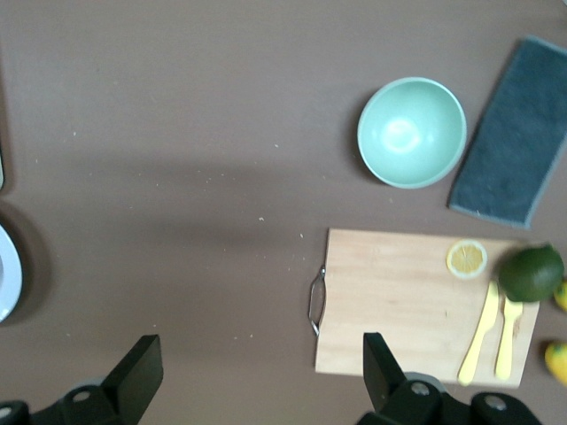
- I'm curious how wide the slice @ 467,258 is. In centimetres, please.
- 5.9 centimetres
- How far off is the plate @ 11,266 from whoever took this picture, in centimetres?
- 49.7 centimetres
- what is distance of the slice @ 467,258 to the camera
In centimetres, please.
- 49.9 centimetres
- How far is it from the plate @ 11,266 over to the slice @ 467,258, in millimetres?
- 668 millimetres
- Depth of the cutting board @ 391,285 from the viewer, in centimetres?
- 51.3 centimetres
